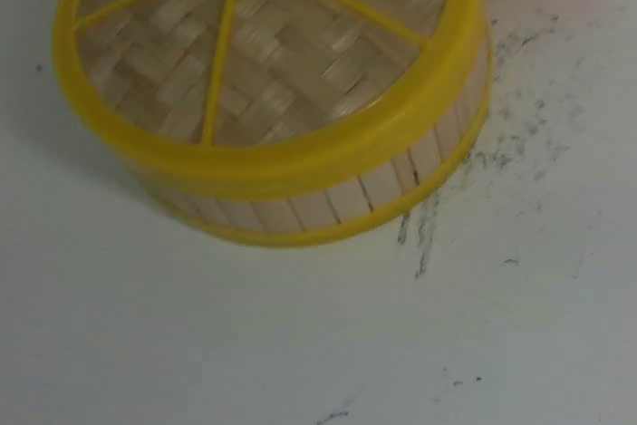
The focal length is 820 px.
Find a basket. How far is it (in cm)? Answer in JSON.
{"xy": [277, 76], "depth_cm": 38.3}
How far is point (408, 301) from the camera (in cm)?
42.4
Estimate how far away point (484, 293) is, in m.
0.42
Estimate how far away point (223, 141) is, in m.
0.38
